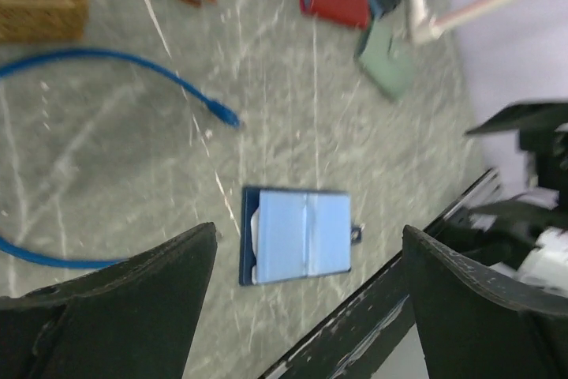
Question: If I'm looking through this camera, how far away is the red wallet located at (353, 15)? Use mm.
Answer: 450

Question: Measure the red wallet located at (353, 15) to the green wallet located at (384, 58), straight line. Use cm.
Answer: 7.8

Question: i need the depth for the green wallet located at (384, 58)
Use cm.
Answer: 49.6

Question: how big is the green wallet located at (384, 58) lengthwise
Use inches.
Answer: 4.5

